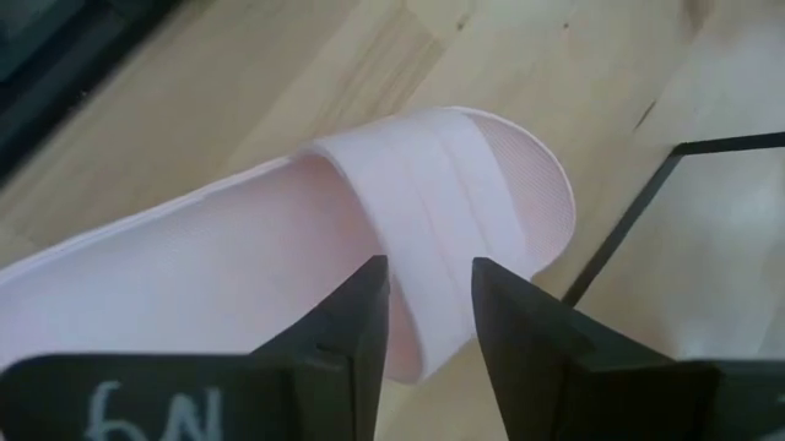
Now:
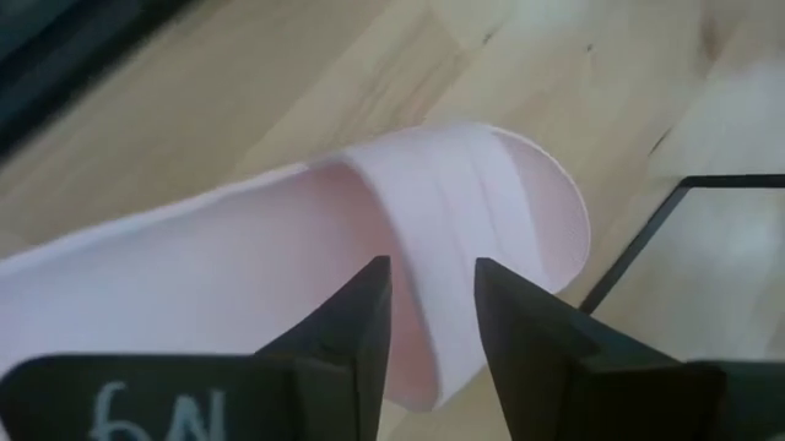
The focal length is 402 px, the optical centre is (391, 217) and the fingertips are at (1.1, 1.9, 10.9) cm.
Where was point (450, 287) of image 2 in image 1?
[430, 273]
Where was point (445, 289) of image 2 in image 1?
[425, 275]
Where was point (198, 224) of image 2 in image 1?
[191, 221]
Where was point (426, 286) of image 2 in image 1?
[405, 272]
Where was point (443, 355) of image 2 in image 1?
[426, 334]
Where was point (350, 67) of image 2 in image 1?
[326, 64]
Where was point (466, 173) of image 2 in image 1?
[437, 155]
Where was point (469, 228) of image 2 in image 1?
[444, 214]
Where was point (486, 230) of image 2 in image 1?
[464, 217]
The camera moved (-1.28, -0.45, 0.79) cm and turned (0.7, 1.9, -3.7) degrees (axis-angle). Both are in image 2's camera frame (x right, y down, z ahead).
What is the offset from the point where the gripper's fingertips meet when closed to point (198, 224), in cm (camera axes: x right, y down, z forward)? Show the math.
Same point in image 1: (191, 221)
Lens distortion: small
With the camera's turn undone = (191, 221) rotated by (-0.7, -1.9, 3.7) degrees = (174, 212)
Parallax in x = 174 - 198 = -24 px
Pixels from centre = 174 - 391 = -217 px
Depth = (focal length * move right - pixels from centre * move ahead) / parallax = (402 * (-1.28) - (-217) * 0.79) / (-24) = (-514.56 - (-171.43)) / (-24) = -343.13 / (-24) = 14.3 cm
Right of the camera = (x - centre x) * depth / focal length = (198 - 391) * 14.3 / 402 = -6.9 cm
Down from the camera = (y - centre y) * depth / focal length = (224 - 217) * 14.3 / 402 = 0.2 cm
From the fingertips = (right, down, depth) - fingertips = (-6.9, 0.2, 14.3) - (1.1, 1.9, 10.9) = (-8.0, -1.7, 3.4) cm
If I closed now, would that point be between the fingertips? no
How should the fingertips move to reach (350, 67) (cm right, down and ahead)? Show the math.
Same point in image 1: (326, 64)
Lens distortion: small
With the camera's turn undone = (326, 64) rotated by (-0.7, -1.9, 3.7) degrees = (322, 64)
Parallax in x = 322 - 350 = -28 px
Pixels from centre = 322 - 391 = -69 px
Depth = (focal length * move right - pixels from centre * move ahead) / parallax = (402 * (-1.28) - (-69) * 0.79) / (-28) = (-514.56 - (-54.51)) / (-28) = -460.05 / (-28) = 16.4 cm
Right of the camera = (x - centre x) * depth / focal length = (350 - 391) * 16.4 / 402 = -1.7 cm
Down from the camera = (y - centre y) * depth / focal length = (67 - 217) * 16.4 / 402 = -6.1 cm
From the fingertips = (right, down, depth) - fingertips = (-1.7, -6.1, 16.4) - (1.1, 1.9, 10.9) = (-2.8, -8.0, 5.5) cm
If I closed now, would that point be between the fingertips? no
